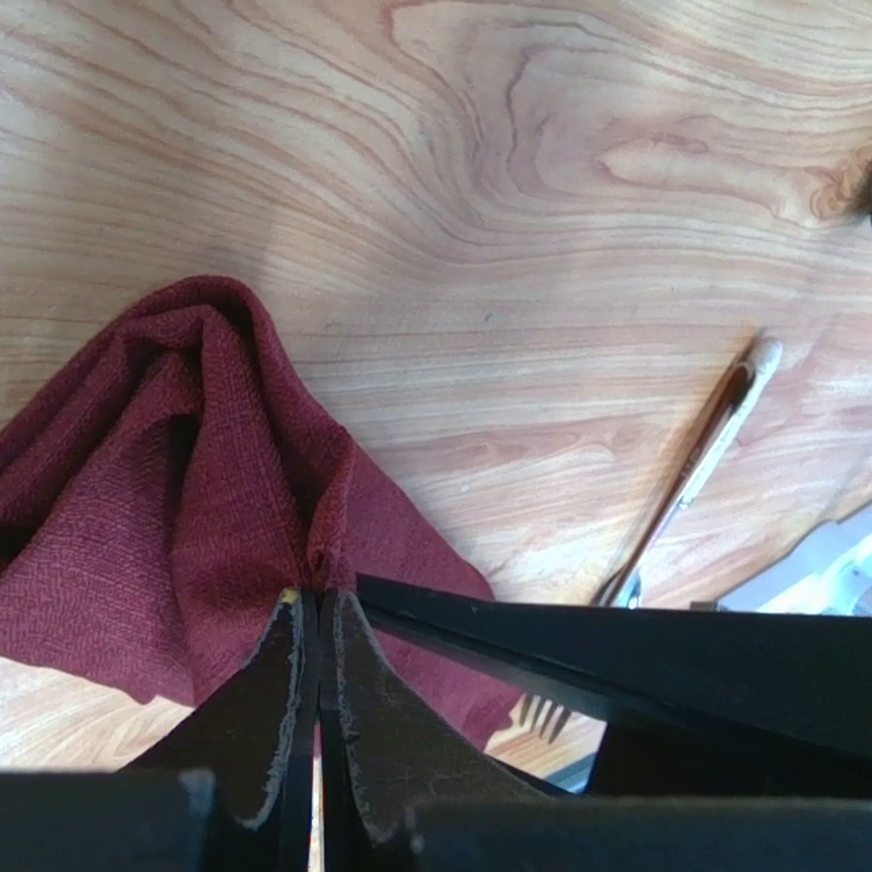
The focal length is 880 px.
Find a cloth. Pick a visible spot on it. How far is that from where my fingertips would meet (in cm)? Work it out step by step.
Where the fingertips would meet: at (319, 609), depth ≈ 14.9 cm
Cloth: at (170, 492), depth ≈ 17.7 cm
Ahead = object depth − fingertip depth = 17.7 − 14.9 = 2.8 cm
Right of the fingertips ≈ -3.0 cm
Down from the fingertips ≈ -2.0 cm
Total distance = √(ahead² + right² + down²) = √(2.8² + (-3.0)² + (-2.0)²) = 4.6 cm
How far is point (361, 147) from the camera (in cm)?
18.1
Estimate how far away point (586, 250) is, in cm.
24.7
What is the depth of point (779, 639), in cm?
13.3
